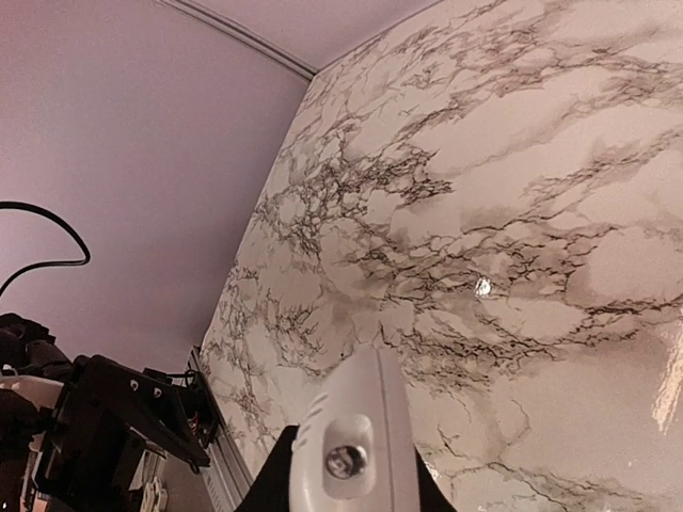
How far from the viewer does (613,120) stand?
189 mm

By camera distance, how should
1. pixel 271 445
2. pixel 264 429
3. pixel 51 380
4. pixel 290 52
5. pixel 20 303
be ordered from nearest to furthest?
1. pixel 51 380
2. pixel 271 445
3. pixel 264 429
4. pixel 20 303
5. pixel 290 52

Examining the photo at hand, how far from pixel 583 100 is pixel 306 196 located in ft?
1.363

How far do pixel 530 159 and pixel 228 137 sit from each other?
70.2 cm

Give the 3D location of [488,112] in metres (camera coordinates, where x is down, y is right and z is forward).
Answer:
(-0.127, 0.140, 0.296)

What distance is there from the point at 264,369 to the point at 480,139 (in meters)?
0.387

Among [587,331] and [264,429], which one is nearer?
[587,331]

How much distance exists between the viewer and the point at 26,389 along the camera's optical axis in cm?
17.8

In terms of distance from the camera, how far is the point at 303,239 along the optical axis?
514 millimetres

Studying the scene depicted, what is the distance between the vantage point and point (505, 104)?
28.1cm

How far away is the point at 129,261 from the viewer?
71.7cm

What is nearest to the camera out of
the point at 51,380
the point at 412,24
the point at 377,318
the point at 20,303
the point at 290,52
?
the point at 51,380

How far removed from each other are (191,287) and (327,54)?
2.012 ft

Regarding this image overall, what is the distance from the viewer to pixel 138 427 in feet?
0.534

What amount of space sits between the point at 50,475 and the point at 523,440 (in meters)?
0.287

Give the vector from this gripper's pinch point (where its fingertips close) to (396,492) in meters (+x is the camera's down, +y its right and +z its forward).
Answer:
(-0.017, 0.007, -0.049)

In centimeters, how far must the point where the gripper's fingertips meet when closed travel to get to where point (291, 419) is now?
31.8

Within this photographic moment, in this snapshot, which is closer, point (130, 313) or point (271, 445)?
point (271, 445)

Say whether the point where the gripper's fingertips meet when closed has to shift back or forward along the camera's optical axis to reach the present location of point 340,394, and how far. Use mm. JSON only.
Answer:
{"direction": "back", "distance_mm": 38}

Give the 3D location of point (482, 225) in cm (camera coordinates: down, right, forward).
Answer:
(-2.1, 11.4, 26.4)

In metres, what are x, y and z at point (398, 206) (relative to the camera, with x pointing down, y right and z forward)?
(-0.047, 0.065, 0.362)

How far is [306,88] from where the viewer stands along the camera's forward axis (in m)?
0.874

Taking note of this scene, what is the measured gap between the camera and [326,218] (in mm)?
483

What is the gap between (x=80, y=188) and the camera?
0.646 metres

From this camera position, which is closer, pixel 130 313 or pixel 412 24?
pixel 412 24

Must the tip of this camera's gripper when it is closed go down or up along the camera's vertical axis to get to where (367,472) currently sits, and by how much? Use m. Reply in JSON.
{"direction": "up", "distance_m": 0.020}

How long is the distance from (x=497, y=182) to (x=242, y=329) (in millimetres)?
462
